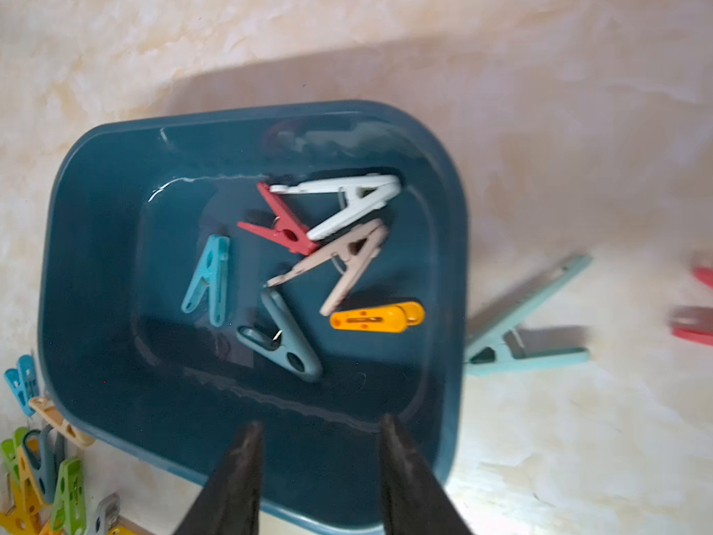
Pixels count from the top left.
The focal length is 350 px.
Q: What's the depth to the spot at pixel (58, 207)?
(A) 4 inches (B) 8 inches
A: B
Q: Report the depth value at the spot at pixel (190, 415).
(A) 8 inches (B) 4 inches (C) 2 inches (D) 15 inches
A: A
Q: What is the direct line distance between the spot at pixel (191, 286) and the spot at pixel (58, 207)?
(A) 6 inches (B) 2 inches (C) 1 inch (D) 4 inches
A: D
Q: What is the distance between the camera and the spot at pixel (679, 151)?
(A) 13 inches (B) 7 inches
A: B
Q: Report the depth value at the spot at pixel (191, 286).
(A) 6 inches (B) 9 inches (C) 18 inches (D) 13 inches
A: B
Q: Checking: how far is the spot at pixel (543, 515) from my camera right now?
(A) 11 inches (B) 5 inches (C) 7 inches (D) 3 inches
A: C
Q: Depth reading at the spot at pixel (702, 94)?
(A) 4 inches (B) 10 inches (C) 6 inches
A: C
